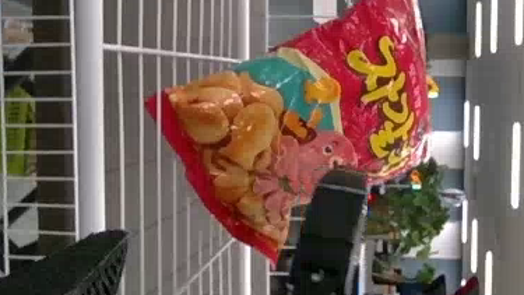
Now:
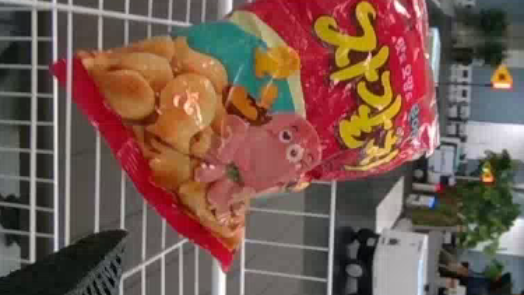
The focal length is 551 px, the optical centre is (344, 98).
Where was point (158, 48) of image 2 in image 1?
[226, 82]
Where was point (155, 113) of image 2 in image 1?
[228, 138]
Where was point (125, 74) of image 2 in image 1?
[204, 106]
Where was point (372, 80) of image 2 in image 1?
[394, 100]
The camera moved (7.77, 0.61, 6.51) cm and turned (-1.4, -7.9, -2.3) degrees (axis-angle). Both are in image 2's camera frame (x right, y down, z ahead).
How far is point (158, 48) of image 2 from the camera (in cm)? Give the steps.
Match in image 1: (226, 82)
Lens distortion: small
Corrected for the turn = (226, 82) rotated by (1.4, 7.9, 2.3) degrees = (305, 66)
Disparity in x = 305 − 158 = 147 px
Pixels from centre = 305 − 344 = -39 px
Depth = (focal length × move right − pixels from centre × move ahead) ÷ disparity = (551 × 7.77 − (-39) × 6.51) ÷ 147 = (4281.27 − (-253.89)) ÷ 147 = 4535.16 ÷ 147 = 30.9 cm
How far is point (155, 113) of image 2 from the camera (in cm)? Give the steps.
Match in image 1: (228, 138)
Lens distortion: small
Corrected for the turn = (228, 138) rotated by (1.4, 7.9, 2.3) degrees = (304, 121)
Disparity in x = 304 − 155 = 149 px
Pixels from centre = 304 − 344 = -40 px
Depth = (focal length × move right − pixels from centre × move ahead) ÷ disparity = (551 × 7.77 − (-40) × 6.51) ÷ 149 = (4281.27 − (-260.4)) ÷ 149 = 4541.67 ÷ 149 = 30.5 cm
